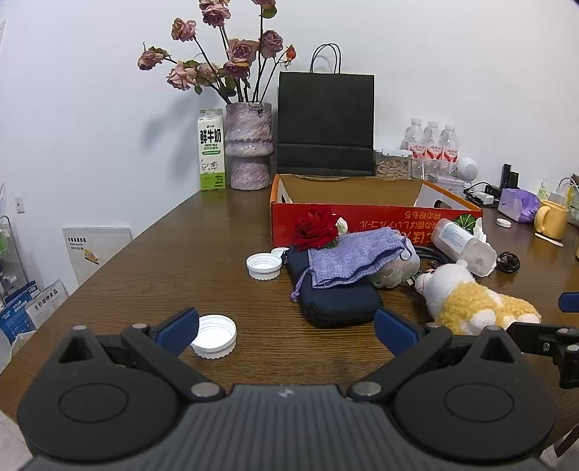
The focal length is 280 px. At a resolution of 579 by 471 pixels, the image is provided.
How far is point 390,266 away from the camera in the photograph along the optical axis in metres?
0.27

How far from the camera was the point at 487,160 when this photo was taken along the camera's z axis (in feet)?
2.50

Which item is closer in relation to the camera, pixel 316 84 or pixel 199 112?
pixel 316 84

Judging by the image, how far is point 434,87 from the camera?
69.5 cm

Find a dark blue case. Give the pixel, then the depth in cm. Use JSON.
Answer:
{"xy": [334, 293], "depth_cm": 24.1}

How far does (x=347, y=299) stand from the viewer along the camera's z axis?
0.24 meters

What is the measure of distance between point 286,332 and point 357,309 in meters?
0.07

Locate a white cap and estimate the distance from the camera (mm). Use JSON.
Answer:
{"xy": [214, 335], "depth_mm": 203}

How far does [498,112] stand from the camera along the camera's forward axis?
69.2 cm

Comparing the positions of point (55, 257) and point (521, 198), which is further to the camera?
point (55, 257)

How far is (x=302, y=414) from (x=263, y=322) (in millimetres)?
200

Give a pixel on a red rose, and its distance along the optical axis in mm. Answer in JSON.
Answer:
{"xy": [315, 228], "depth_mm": 305}

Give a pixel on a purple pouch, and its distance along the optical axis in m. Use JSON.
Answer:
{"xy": [352, 258], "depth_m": 0.256}

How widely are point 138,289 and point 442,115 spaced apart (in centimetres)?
91.8

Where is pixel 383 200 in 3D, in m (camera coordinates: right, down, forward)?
(0.205, -0.076, 0.573)

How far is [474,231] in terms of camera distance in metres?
0.34

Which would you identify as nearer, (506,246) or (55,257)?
(506,246)

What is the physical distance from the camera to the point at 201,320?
0.713 ft

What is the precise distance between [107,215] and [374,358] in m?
1.08

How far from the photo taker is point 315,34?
2.179 feet

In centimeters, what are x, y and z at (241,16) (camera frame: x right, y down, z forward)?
(-14.8, -68.0, 64.6)
